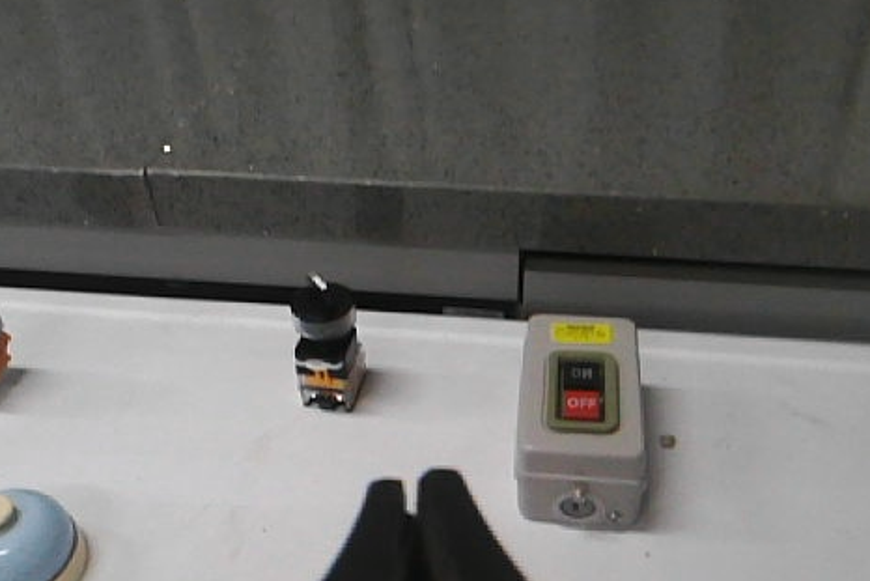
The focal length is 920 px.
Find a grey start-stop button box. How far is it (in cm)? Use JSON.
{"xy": [581, 426], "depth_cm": 41.6}
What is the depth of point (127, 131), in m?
0.580
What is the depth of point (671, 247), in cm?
50.7
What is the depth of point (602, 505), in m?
0.422
